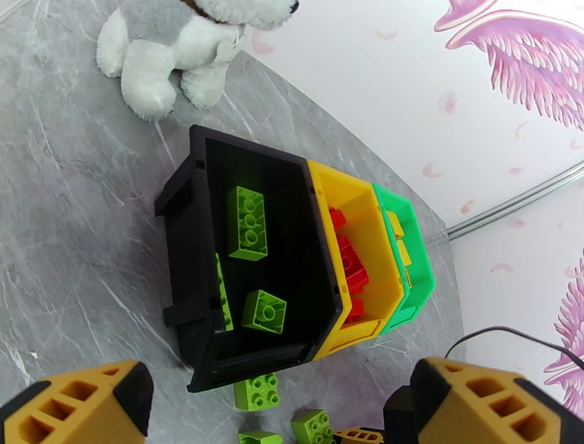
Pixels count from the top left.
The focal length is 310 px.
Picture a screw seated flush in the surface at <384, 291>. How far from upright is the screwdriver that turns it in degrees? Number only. 85
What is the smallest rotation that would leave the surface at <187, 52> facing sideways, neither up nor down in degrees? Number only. 2
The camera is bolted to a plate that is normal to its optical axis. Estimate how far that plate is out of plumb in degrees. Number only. 39
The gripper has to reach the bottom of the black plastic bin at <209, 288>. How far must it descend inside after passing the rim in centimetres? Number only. 7.5
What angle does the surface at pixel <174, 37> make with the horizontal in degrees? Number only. 76
